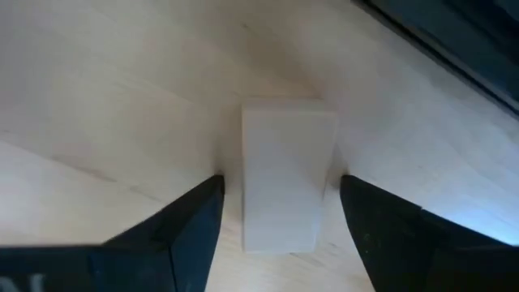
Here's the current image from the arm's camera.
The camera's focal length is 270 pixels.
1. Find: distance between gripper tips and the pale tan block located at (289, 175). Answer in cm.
About 1.4 centimetres.
